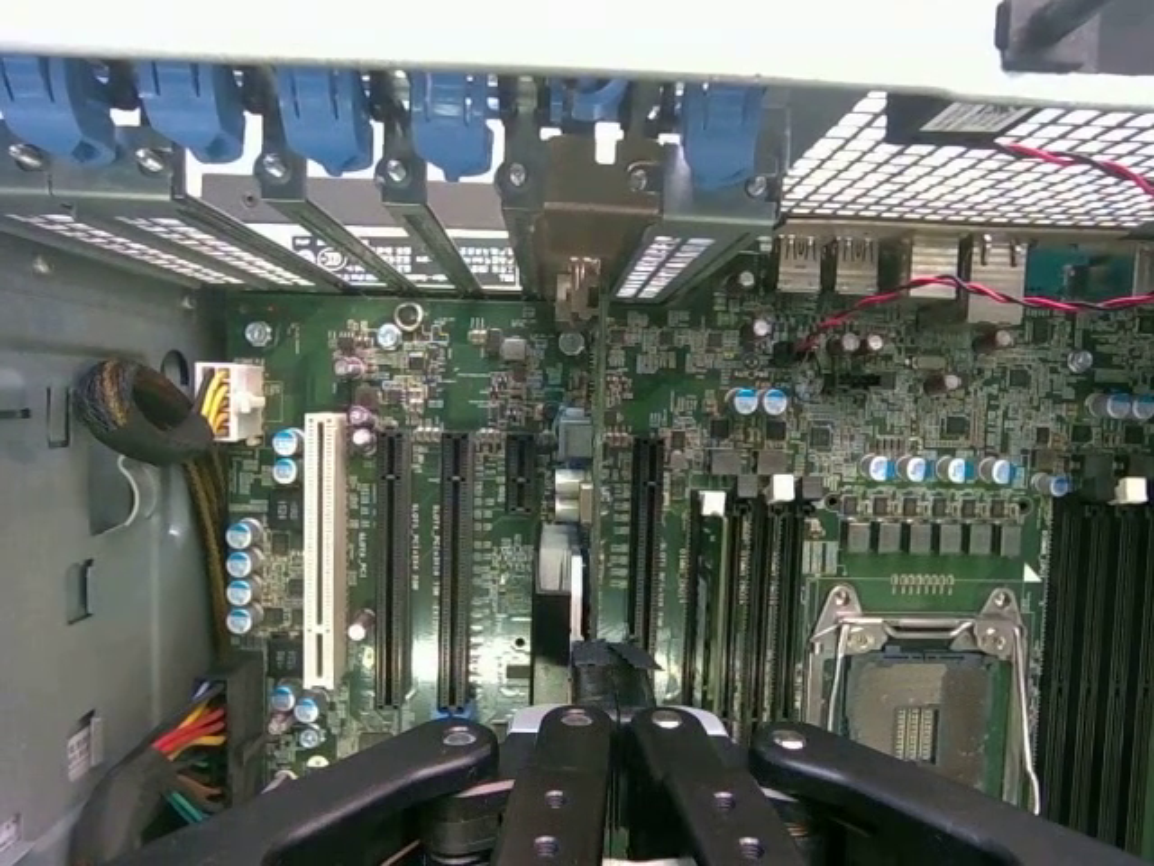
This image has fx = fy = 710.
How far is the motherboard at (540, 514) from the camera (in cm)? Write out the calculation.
Physical size ≈ 27.5 cm
Opposite edges: (231, 500), (1059, 539)
Size in the image = √((1059 - 231)² + (539 - 500)²) = 829 px
Depth = focal length × physical size / size in the image = 710 × 27.5 / 829 = 23.6 cm
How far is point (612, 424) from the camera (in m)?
0.23
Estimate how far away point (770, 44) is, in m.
0.08
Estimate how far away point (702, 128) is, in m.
0.11
